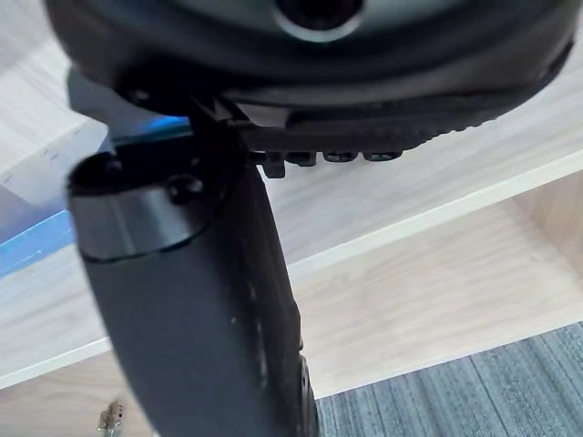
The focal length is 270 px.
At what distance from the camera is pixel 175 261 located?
0.05m

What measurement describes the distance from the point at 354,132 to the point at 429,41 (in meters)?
0.02

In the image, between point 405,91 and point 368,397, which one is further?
point 368,397

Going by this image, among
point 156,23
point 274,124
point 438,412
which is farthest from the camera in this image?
point 438,412

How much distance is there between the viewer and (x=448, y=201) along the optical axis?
0.12 metres

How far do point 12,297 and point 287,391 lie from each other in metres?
0.30

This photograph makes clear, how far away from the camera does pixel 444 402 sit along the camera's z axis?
1.452ft

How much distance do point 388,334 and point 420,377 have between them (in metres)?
0.10

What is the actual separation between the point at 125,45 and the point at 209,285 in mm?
41

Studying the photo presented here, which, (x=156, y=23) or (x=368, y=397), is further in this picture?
(x=368, y=397)

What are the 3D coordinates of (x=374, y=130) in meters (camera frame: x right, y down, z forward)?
(0.017, -0.020, 0.061)

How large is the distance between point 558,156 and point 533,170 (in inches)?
0.50

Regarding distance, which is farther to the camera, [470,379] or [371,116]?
[470,379]

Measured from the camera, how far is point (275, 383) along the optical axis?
61mm

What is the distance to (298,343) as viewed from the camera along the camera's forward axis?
0.08 metres

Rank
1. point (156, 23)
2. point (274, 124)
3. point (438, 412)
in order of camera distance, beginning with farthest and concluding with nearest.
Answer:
point (438, 412) > point (274, 124) > point (156, 23)

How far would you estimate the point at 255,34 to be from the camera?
0.134ft

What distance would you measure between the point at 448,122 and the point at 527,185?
92 mm

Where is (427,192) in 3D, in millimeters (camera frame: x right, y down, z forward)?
(62, -14, 131)

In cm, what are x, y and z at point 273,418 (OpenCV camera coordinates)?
(-0.5, 4.4, 6.2)

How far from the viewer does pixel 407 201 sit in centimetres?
13.2

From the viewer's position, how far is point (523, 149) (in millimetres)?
122

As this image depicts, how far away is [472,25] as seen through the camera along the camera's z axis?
0.04 m
